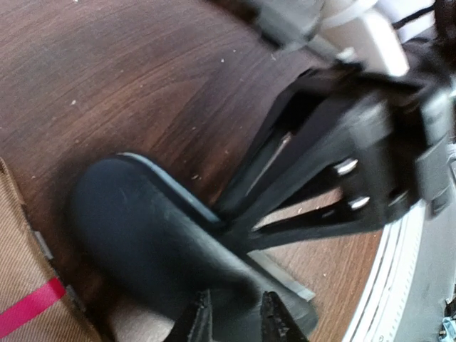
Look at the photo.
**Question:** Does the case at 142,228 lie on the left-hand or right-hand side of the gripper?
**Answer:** left

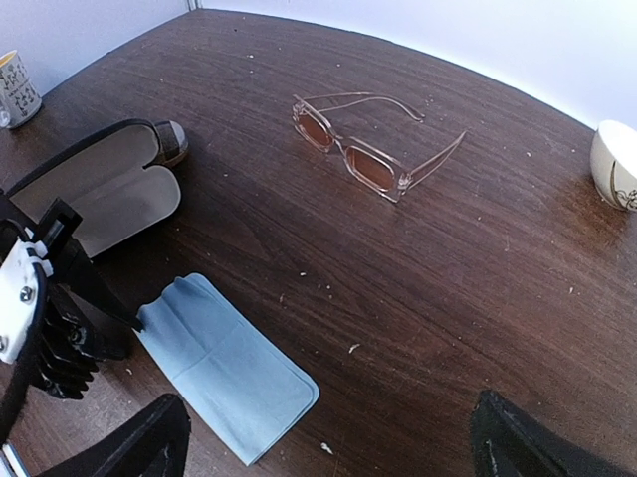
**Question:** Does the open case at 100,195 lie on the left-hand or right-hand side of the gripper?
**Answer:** left

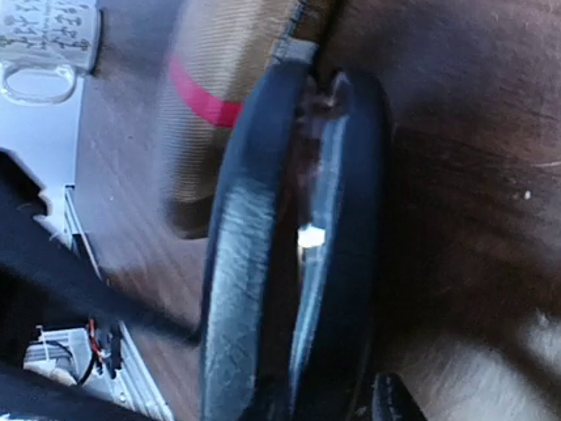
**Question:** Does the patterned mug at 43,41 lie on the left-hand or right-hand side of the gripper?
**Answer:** left

